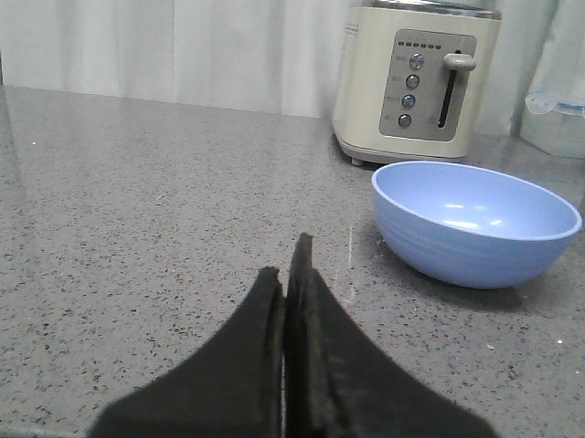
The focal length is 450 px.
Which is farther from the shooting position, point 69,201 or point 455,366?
point 69,201

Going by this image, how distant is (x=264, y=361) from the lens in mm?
73

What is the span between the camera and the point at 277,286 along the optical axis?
112mm

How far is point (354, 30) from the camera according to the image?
0.508 metres

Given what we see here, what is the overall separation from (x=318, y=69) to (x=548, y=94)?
1.209ft

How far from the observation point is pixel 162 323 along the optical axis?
240 millimetres

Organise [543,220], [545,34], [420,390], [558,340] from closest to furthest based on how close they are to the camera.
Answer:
1. [420,390]
2. [558,340]
3. [543,220]
4. [545,34]

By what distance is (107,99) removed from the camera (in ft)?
2.426

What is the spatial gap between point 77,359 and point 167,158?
1.013ft

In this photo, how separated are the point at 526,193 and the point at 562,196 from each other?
7.79 inches

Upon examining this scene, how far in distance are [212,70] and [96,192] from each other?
0.402 metres

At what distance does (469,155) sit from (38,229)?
1.725ft

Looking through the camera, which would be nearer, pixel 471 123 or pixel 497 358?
pixel 497 358

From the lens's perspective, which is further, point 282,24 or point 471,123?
point 282,24

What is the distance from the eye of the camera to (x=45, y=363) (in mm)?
207

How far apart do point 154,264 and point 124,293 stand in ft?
0.112

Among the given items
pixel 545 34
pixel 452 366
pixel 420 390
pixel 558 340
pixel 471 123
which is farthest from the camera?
pixel 545 34

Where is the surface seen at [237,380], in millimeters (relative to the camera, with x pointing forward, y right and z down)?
(66, -8, 27)

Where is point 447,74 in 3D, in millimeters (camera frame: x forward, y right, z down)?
(464, 159, -128)

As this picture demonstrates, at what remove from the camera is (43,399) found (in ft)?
0.619

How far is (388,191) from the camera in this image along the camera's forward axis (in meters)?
0.343

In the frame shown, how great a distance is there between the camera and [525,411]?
0.206 m

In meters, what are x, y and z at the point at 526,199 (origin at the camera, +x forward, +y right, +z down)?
(0.338, 0.175, 0.000)
